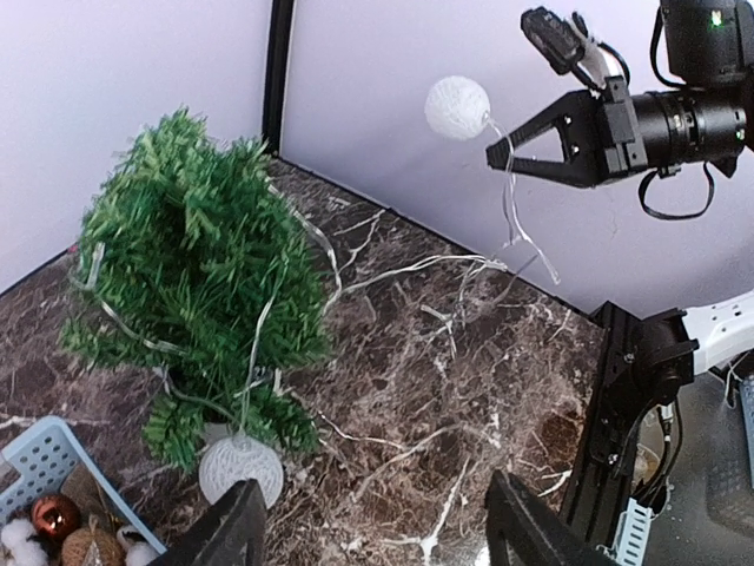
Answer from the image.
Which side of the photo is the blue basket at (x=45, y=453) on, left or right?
Left.
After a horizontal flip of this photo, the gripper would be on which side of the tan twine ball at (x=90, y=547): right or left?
Left.
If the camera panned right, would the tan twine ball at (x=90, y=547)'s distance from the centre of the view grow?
Yes.
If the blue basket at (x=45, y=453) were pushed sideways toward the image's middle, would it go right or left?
Right.
